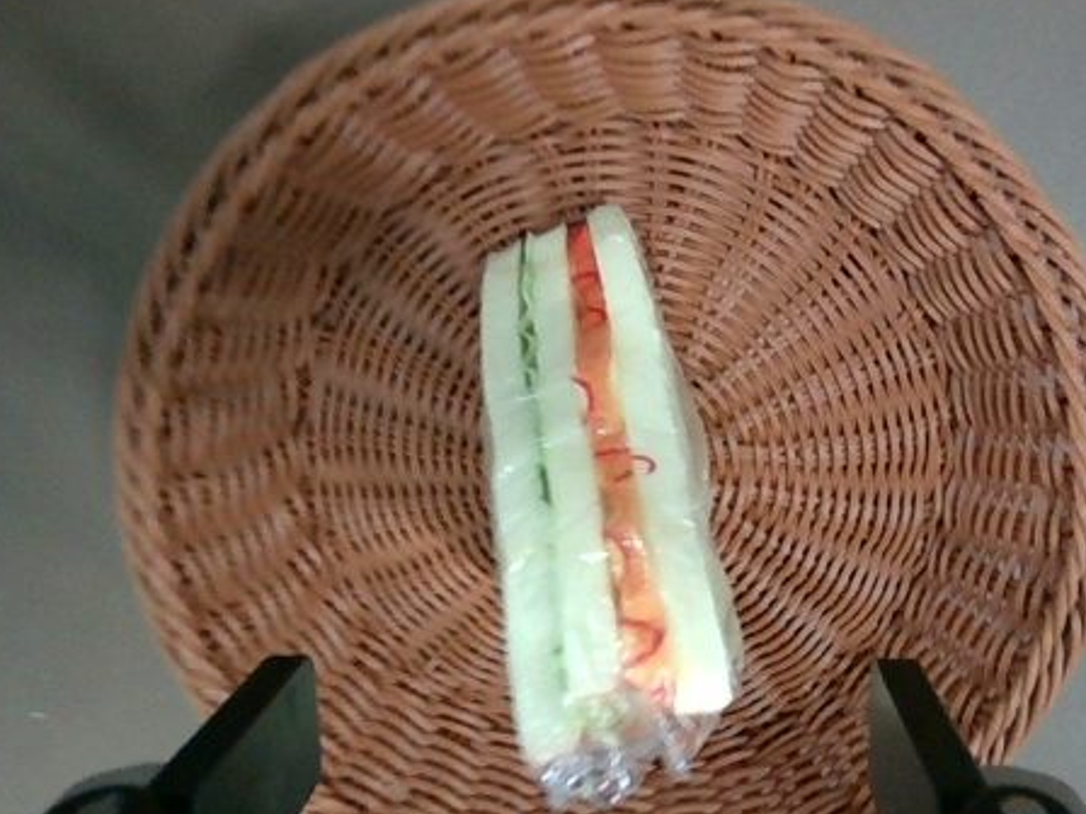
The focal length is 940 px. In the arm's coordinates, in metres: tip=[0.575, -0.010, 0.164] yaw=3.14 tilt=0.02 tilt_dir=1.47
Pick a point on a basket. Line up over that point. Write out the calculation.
Basket: at (907, 335)
Going straight down, the gripper lands at: (617, 553)
Offset right in the picture ≈ 0.091 m
Offset up in the picture ≈ 0.035 m
Picture right, in the arm's axes = (cos(yaw), sin(yaw)) = (cos(3.14), sin(3.14)) = (-1.000, 0.002)
Picture up, in the arm's axes = (-sin(yaw), cos(yaw)) = (-0.002, -1.000)
Move = offset right × picture right + offset up × picture up = 0.091 × (-1.000, 0.002) + 0.035 × (-0.002, -1.000) = (-0.091, -0.035) m
Target = tip + move = (0.575, -0.010) + (-0.091, -0.035) = (0.484, -0.045) m
Distance to move = √((-0.091)² + (-0.035)²) = 0.097 m
Lined up before moving (within 0.02 m)? 0.097 ≥ 0.02, so no
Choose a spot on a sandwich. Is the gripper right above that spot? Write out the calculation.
Sandwich: at (599, 505)
Going straight down, the gripper lands at: (617, 553)
Offset right in the picture ≈ -0.004 m
Offset up in the picture ≈ 0.008 m
Picture right, in the arm's axes = (cos(yaw), sin(yaw)) = (cos(3.14), sin(3.14)) = (-1.000, 0.002)
Picture up, in the arm's axes = (-sin(yaw), cos(yaw)) = (-0.002, -1.000)
Move = offset right × picture right + offset up × picture up = -0.004 × (-1.000, 0.002) + 0.008 × (-0.002, -1.000) = (0.004, -0.008) m
Target = tip + move = (0.575, -0.010) + (0.004, -0.008) = (0.579, -0.018) m
Distance to move = √(0.004² + (-0.008)²) = 0.009 m
Lined up (within 0.02 m)? 0.009 < 0.02, so yes
